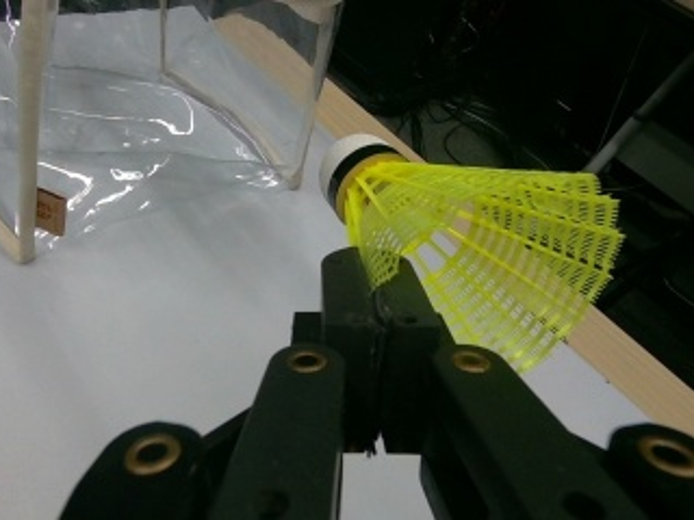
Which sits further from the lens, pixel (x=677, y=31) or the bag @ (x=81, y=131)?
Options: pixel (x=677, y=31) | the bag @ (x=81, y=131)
pixel (x=677, y=31)
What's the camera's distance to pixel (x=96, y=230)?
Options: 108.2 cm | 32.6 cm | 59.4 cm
32.6 cm
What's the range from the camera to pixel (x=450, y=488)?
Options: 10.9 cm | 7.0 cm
7.0 cm
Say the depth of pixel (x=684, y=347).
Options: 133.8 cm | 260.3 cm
133.8 cm
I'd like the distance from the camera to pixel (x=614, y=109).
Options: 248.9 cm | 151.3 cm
151.3 cm
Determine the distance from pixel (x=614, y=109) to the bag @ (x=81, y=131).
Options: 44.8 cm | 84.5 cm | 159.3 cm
159.3 cm
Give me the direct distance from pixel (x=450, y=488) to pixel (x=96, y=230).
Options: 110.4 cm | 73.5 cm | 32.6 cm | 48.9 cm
32.6 cm
